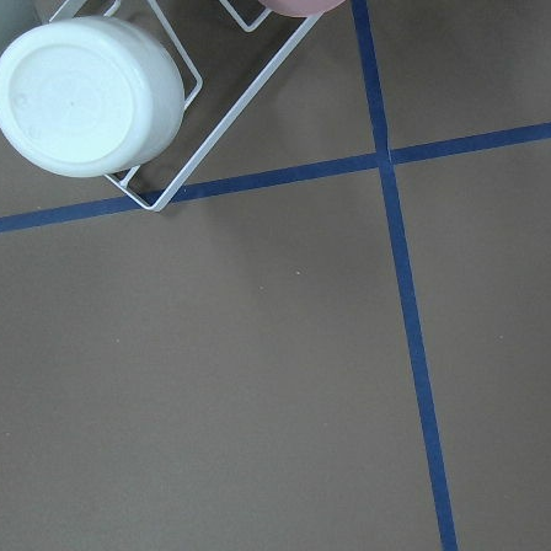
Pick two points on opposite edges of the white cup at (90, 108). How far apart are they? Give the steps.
Real span ≈ 5.8 cm
Opposite edges: (73, 18), (103, 174)
Apparent span = √((103 − 73)² + (174 − 18)²) = 159 px
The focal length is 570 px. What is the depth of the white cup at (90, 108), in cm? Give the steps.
Depth = focal length × real span / apparent span = 570 × 5.8 / 159 = 20.8 cm
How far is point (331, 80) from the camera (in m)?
0.371
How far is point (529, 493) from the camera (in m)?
0.368
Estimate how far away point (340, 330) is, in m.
0.372
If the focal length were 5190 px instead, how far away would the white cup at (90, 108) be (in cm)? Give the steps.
Depth = focal length × real span / apparent span = 5190 × 5.8 / 159 = 189.3 cm
